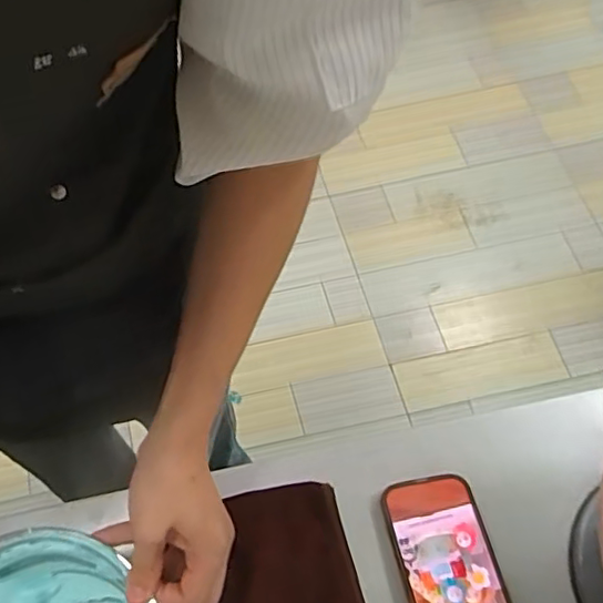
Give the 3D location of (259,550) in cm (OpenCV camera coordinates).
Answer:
(-3.5, 20.3, 51.8)

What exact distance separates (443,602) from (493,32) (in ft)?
5.970

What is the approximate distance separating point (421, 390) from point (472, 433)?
0.138 metres

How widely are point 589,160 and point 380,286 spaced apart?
0.615 m

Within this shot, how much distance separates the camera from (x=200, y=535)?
1.372 ft

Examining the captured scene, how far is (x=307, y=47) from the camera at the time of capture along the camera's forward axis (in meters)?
0.342

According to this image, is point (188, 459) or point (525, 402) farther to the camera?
point (525, 402)

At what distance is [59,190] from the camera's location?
1.237 feet

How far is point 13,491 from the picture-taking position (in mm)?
1246

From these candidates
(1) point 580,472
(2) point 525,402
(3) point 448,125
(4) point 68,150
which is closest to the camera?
(4) point 68,150

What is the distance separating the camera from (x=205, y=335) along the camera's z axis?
433mm

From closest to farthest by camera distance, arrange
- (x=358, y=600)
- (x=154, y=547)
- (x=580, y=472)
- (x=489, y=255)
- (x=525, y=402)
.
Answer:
1. (x=154, y=547)
2. (x=358, y=600)
3. (x=580, y=472)
4. (x=525, y=402)
5. (x=489, y=255)

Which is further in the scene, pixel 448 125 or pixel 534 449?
pixel 448 125

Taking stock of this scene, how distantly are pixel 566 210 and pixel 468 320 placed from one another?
386 millimetres

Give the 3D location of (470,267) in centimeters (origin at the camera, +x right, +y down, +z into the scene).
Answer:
(37.9, -7.3, 157.0)

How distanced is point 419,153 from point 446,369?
0.596 metres

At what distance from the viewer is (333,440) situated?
135.9 centimetres

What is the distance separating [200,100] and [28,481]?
3.668 ft

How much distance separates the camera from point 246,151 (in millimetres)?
374

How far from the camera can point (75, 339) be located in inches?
18.28

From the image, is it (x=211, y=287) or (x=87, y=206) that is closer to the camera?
(x=87, y=206)

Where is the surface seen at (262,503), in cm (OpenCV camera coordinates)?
(-3.4, 17.1, 53.7)

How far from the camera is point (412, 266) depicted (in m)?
1.565
